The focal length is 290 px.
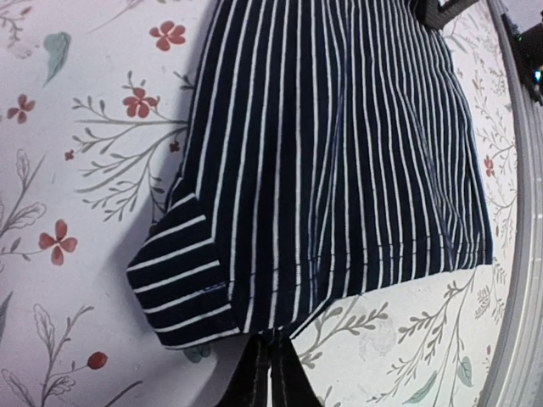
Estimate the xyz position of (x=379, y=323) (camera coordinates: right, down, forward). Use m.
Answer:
(0.050, 0.056, 0.116)

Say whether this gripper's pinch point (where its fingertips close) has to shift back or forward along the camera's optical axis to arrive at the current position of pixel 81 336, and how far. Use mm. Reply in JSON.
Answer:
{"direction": "back", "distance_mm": 19}

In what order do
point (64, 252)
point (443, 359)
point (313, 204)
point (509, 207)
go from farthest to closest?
point (509, 207), point (443, 359), point (313, 204), point (64, 252)

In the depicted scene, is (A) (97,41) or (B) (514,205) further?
(B) (514,205)

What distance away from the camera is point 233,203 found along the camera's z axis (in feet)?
0.310

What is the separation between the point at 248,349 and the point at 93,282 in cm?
5.4

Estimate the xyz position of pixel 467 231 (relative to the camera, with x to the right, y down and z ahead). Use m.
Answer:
(0.113, 0.018, 0.139)

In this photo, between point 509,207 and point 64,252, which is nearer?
point 64,252

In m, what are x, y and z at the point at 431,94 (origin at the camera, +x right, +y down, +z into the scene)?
(0.101, -0.066, 0.153)

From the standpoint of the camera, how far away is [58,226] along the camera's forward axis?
0.079 m

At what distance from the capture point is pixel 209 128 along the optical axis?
0.328 ft

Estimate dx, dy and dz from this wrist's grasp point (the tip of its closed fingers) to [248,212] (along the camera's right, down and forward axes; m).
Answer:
(-0.007, -0.048, 0.002)

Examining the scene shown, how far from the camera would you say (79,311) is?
77 millimetres

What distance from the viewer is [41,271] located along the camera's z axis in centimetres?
7.4

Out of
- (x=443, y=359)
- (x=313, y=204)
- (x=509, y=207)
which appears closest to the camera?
(x=313, y=204)

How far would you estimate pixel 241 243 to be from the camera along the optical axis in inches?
3.62

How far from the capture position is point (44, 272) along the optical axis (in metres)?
0.075

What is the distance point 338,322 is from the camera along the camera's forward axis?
4.28 inches

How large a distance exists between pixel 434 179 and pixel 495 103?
171mm

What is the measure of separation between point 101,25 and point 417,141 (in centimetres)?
16.2

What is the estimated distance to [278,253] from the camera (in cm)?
9.4

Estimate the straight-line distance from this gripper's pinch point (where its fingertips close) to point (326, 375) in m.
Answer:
0.032

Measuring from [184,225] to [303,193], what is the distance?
0.143 feet

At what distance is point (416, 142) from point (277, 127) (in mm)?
77

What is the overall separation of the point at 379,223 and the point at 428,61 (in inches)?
5.21

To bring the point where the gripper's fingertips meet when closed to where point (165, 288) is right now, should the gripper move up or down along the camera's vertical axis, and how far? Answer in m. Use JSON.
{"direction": "up", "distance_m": 0.026}
